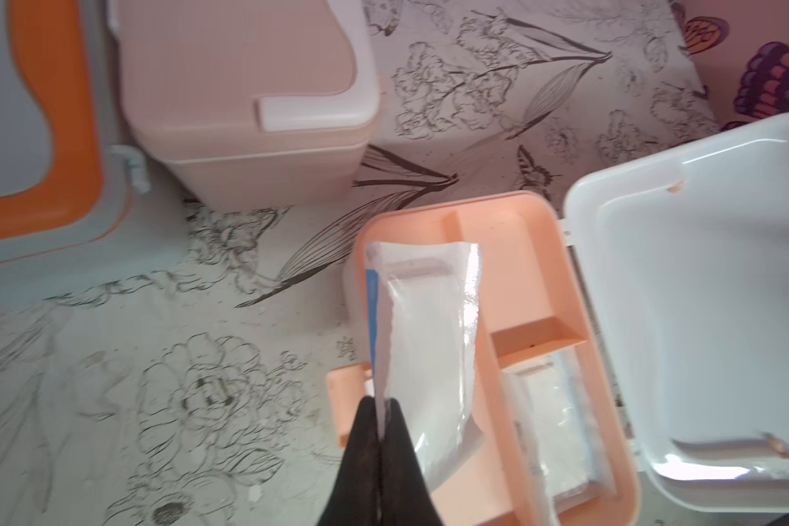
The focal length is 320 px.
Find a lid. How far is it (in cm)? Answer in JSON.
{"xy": [247, 57], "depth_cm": 19.4}
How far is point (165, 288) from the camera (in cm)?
29.5
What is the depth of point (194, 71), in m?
0.185
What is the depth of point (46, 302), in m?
0.274
